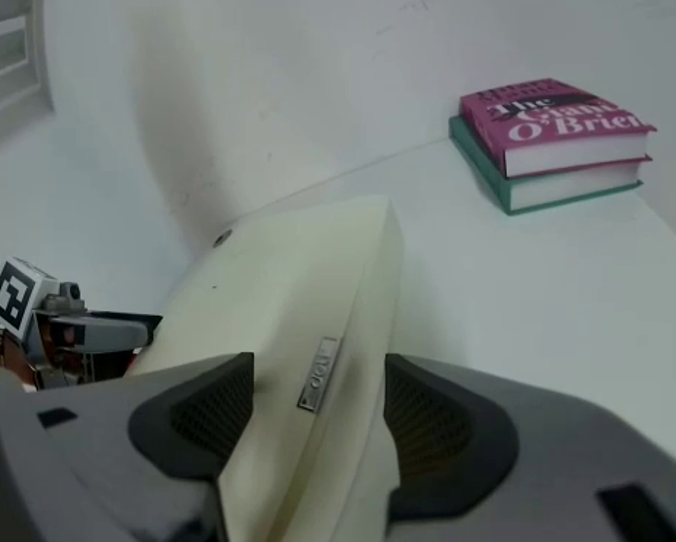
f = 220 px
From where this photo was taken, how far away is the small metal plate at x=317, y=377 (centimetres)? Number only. 9.8
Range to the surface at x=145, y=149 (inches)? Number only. 17.4
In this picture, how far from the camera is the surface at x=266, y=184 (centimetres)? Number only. 49.0
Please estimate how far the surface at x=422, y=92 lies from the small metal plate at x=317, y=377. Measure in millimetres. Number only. 427
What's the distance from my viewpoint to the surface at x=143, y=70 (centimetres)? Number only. 27.2
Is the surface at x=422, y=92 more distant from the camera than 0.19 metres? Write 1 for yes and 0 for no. 1
